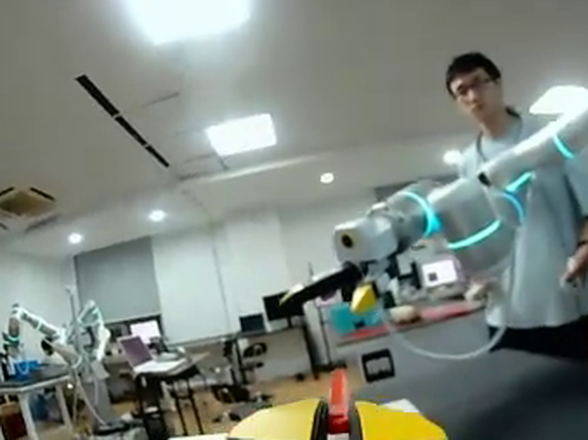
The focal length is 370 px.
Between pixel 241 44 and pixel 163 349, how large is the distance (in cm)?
337.8

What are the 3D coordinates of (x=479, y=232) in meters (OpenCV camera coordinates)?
(0.311, 0.019, 0.564)

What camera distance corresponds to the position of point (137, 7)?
1.573 metres

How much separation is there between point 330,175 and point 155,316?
3.383 meters

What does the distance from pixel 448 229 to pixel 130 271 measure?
226.15 inches

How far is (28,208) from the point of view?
11.408 feet

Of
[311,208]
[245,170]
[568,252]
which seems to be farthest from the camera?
[311,208]

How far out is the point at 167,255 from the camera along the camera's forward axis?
213.60 inches

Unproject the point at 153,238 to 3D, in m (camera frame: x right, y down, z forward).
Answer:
(-2.226, 0.259, 5.514)

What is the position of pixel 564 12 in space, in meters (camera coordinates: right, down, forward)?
(2.022, -1.700, 1.952)

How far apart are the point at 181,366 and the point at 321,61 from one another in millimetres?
2388

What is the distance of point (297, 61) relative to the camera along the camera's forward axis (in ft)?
8.230

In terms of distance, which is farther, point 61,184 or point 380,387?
point 61,184

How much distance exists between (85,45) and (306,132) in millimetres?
2370

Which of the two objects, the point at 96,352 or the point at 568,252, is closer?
the point at 568,252

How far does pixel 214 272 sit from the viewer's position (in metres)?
5.284

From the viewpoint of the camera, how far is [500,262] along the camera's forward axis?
562mm

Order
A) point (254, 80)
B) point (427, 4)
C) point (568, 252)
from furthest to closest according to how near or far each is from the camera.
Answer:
point (254, 80)
point (427, 4)
point (568, 252)

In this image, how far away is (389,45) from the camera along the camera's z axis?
8.122 ft

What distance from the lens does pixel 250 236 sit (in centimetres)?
528.6

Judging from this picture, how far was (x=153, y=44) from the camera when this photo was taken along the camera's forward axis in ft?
6.494

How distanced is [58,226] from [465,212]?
15.982 ft

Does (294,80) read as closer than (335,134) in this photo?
Yes
